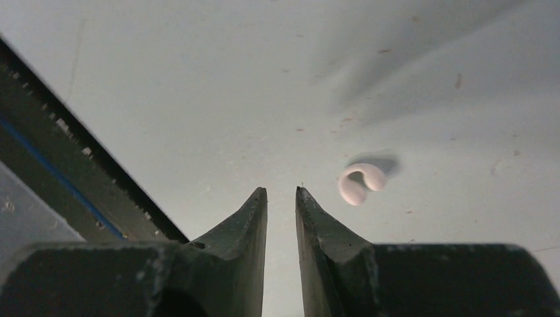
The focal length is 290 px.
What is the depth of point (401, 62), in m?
0.136
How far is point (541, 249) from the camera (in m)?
0.167
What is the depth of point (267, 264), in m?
0.253
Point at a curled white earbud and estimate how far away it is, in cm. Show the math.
Pixel: (350, 188)
Opposite edges: (341, 195), (378, 167)
Apparent size = sqrt((378 - 341)**2 + (195 - 167)**2) = 46 px
Physical size ~ 3.0 cm
Distance from the camera = focal length * physical size / apparent size = 290 * 3.0 / 46 = 18.9 cm
